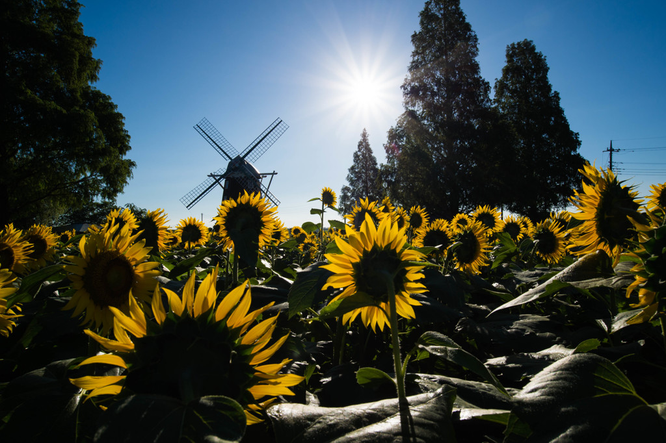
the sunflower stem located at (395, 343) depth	84.8 cm
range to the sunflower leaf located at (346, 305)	88.5 cm
